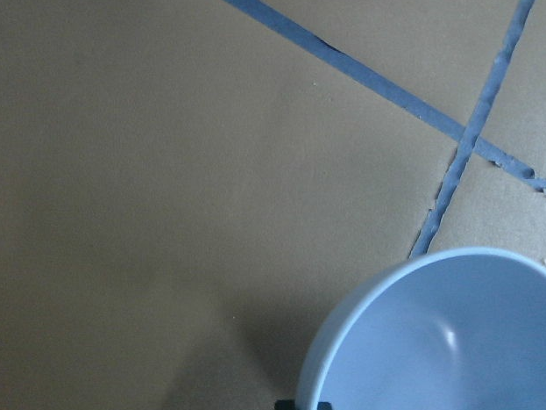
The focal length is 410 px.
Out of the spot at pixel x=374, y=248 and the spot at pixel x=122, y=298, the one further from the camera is the spot at pixel x=374, y=248.
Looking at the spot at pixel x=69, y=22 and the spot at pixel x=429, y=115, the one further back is the spot at pixel x=429, y=115.
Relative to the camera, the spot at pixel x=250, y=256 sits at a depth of 0.225 m.
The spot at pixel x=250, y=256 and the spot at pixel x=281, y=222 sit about 0.026 m from each other.
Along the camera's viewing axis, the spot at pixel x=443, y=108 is 0.253 m out.
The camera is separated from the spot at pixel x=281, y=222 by 0.229 m.
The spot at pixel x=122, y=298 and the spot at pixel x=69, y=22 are 0.142 m apart.
